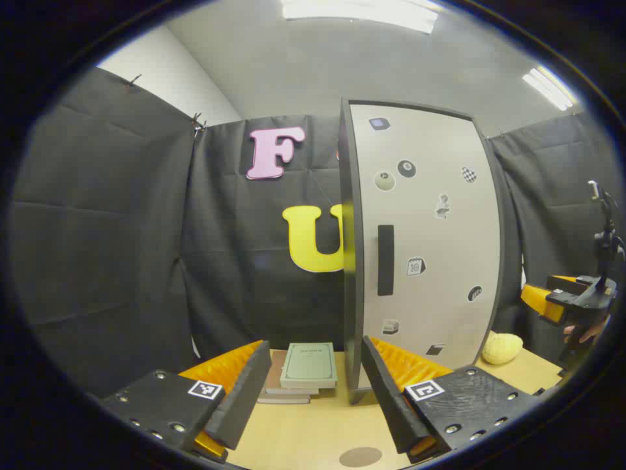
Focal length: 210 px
What is the distance between the camera and point (321, 349), in cm? Answer in JSON.
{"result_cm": 65.9}
From this vantage point, how far off is the tall pale cabinet near (434, 228), in cm? Answer in JSON.
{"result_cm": 38.3}
In this picture, how far from the camera is the dark bar handle near (385, 260), in cm? Answer in JSON.
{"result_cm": 35.3}
For point (322, 232) and point (408, 136), whose distance to the camera is larger? Answer in JSON.
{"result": "point (322, 232)"}
Compute the depth of point (432, 212) in camera coordinates. Answer in cm. Answer in JSON.
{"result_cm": 38.6}
When you look at this picture and think about how far things are from the camera, which would you say is nearer, point (405, 386) or point (465, 257)? Answer in JSON.
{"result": "point (405, 386)"}
distance camera point (418, 115)
Answer in cm. Answer in JSON.
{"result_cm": 41.4}
